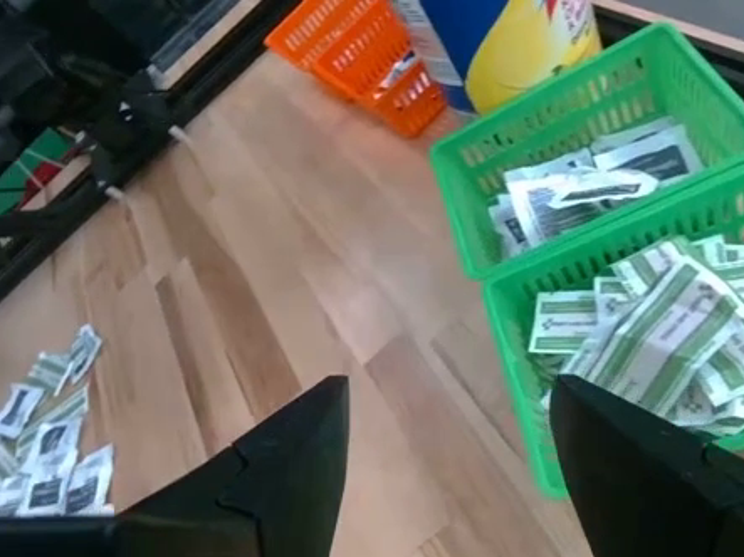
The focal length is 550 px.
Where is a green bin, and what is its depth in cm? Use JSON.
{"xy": [649, 81], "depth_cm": 32.3}
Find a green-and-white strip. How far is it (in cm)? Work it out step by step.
Pixel: (566, 311)
Opposite edges: (534, 322), (597, 322)
Apparent span = 597 - 534 = 63 px
True span ≈ 2.9 cm
Depth = focal length * true span / apparent span = 550 * 2.9 / 63 = 25.3 cm
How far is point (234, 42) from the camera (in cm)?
68.4
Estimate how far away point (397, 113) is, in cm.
42.2
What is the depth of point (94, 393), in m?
0.491
